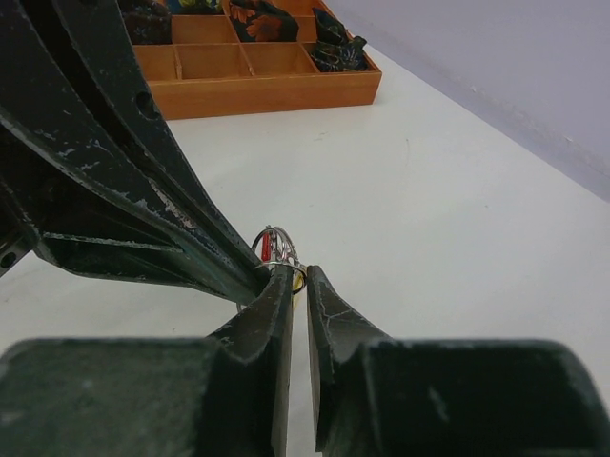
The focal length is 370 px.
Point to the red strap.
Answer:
(264,248)

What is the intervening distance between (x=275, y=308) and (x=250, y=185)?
0.308 m

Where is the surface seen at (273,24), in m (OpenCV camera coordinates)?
(-0.042, -0.273, 0.491)

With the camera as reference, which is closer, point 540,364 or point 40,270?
point 540,364

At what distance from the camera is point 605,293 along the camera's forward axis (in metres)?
0.367

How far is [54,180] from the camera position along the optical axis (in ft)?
0.393

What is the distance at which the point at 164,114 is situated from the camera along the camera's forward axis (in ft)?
1.412

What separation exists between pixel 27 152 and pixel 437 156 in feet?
1.467

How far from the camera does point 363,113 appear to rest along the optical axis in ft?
1.678

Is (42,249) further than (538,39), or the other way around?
(538,39)

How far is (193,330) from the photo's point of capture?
286mm

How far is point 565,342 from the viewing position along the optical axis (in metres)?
0.326

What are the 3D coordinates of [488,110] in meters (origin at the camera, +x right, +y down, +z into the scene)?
(0.274, -0.178, 0.551)

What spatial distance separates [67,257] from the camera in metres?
0.140

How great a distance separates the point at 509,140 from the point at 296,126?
303 millimetres

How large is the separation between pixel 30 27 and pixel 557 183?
54.6 centimetres

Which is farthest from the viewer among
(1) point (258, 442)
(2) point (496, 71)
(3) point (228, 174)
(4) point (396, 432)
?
(2) point (496, 71)

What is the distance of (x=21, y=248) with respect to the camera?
134 millimetres
